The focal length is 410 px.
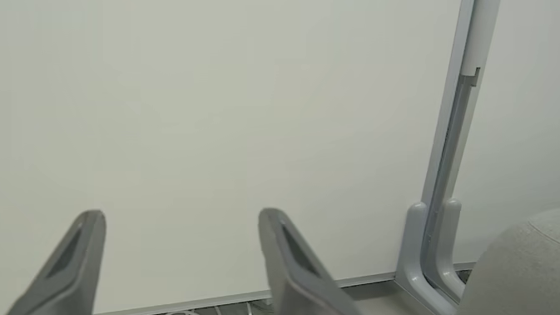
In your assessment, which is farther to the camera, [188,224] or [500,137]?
[500,137]

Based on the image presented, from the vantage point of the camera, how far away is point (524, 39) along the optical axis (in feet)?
2.753

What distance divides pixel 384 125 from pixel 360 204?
157mm

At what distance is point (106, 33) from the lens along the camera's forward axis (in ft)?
1.866

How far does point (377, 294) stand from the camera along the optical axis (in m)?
0.972

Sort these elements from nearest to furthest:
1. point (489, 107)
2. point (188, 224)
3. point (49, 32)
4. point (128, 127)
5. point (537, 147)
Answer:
1. point (49, 32)
2. point (128, 127)
3. point (188, 224)
4. point (489, 107)
5. point (537, 147)

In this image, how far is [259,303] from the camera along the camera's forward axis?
0.885 m

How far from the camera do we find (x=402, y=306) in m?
0.939

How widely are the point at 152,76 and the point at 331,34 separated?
29.5 cm

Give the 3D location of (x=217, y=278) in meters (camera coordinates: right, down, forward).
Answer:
(-0.119, 0.236, 0.772)

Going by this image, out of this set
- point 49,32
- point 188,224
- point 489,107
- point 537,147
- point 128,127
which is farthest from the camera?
point 537,147

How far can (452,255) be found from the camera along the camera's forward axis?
95.0cm

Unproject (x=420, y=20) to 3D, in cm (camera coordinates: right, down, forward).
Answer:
(22.7, -22.5, 75.2)

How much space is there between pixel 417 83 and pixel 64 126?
606 millimetres

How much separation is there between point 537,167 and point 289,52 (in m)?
0.621

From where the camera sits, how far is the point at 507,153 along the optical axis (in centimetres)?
92.3

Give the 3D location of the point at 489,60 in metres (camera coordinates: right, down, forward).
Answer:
(0.369, -0.172, 0.829)

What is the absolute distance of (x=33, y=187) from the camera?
23.21 inches

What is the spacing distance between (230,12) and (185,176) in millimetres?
268

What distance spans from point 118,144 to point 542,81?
80.0 cm

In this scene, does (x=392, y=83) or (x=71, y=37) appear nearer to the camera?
(x=71, y=37)

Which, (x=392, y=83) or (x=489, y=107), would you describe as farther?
(x=489, y=107)

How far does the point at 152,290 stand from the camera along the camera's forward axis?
0.729m
